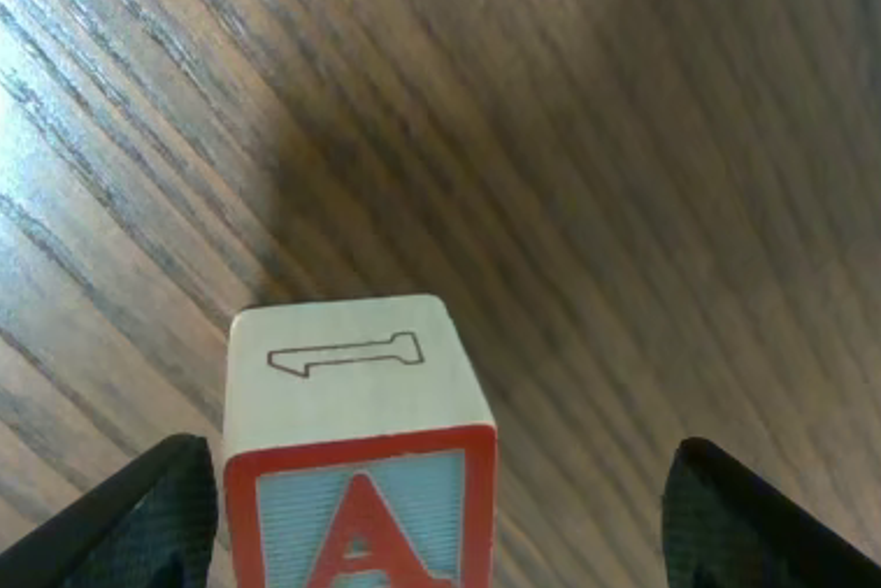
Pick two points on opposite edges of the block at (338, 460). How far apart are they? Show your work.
Actual span ≈ 3.0 cm
Opposite edges: (224, 460), (496, 460)
Apparent span = 496 - 224 = 272 px
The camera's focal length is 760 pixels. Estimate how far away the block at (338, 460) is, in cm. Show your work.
Distance = focal length × actual span / apparent span = 760 × 3.0 / 272 = 8.4 cm
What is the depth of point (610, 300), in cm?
12.0
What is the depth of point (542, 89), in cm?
10.4
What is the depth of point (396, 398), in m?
0.09
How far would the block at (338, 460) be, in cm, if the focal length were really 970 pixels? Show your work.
Distance = focal length × actual span / apparent span = 970 × 3.0 / 272 = 10.7 cm
